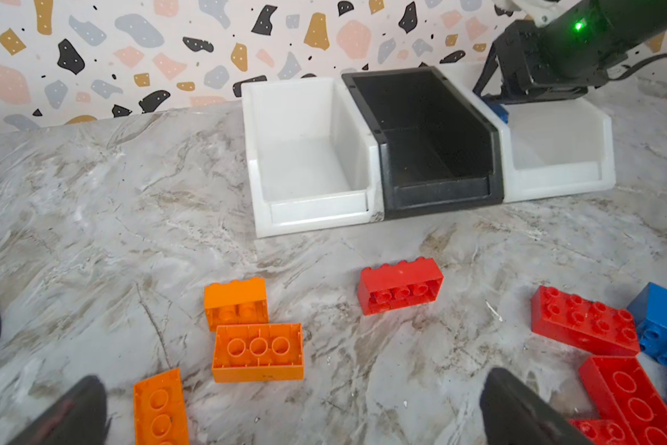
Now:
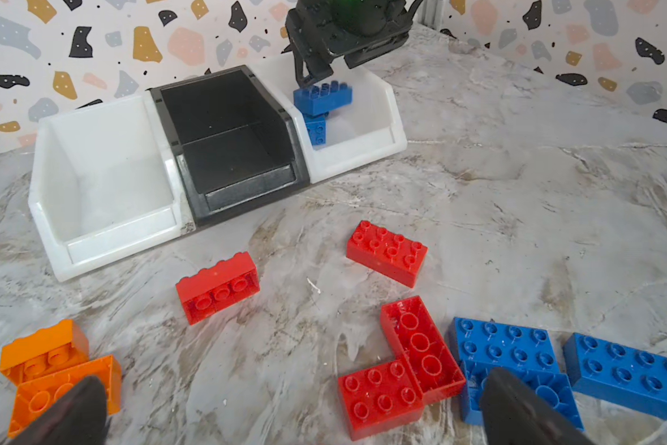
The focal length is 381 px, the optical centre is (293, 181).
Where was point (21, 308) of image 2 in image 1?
[203, 254]
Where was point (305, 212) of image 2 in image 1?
[478, 231]
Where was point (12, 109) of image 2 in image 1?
[193, 71]
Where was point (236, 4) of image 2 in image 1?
[411, 4]
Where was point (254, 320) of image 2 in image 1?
[431, 329]
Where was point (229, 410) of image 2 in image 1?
[410, 413]
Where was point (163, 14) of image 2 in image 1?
[341, 4]
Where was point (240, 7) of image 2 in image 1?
[415, 8]
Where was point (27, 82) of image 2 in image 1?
[211, 48]
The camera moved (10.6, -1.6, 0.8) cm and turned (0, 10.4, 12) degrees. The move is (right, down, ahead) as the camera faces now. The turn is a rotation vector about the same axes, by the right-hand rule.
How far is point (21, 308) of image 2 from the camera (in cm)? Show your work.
Match in image 1: (203, 254)
Lens distortion: small, but non-square pixels can throw off triangulation
Depth ≈ 33.6 cm
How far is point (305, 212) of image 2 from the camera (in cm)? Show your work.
Match in image 1: (478, 231)
Lens distortion: small
Without the rotation = (478, 231) rotated by (0, -10.4, -12) degrees = (405, 198)
Shift in x = 405 − 305 = 100 px
Pixels from centre = 405 − 293 = 112 px
Depth = (focal length × move right − pixels from centre × move ahead) / shift = (381 × 10.6 − 112 × 0.8) / 100 = (4038.6 − 89.6) / 100 = 3949 / 100 = 39.5 cm
